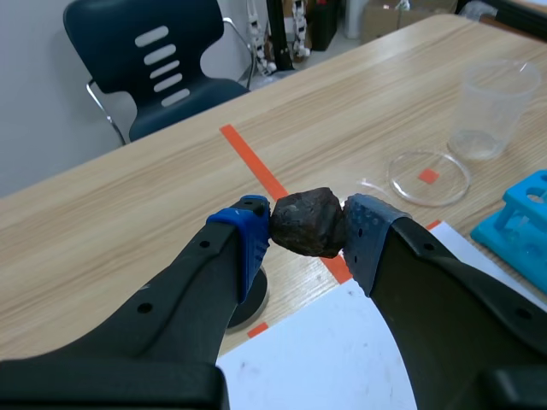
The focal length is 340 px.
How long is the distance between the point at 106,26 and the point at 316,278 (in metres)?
0.957

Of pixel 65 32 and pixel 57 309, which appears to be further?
pixel 65 32

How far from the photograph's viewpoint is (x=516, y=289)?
0.999 feet

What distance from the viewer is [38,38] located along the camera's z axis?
85.5cm

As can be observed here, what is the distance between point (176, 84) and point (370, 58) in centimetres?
80.9

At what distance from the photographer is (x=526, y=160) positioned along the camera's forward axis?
1.329 ft

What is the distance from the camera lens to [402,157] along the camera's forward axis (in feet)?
1.433

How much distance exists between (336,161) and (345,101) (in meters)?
0.144

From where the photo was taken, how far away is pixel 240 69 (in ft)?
4.747

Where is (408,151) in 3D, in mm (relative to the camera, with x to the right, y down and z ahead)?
(175, -79, 443)

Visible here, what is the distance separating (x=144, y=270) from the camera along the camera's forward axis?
1.237 feet

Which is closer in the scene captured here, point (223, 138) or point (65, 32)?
point (223, 138)

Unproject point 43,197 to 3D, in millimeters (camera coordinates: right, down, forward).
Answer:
(-340, -20, 485)

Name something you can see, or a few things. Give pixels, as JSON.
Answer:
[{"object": "dark brown mineral", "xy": [308, 214]}]

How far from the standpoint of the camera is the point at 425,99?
51.2cm

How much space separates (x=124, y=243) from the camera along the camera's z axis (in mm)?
407

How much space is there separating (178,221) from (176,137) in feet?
0.595

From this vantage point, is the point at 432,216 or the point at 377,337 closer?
the point at 377,337
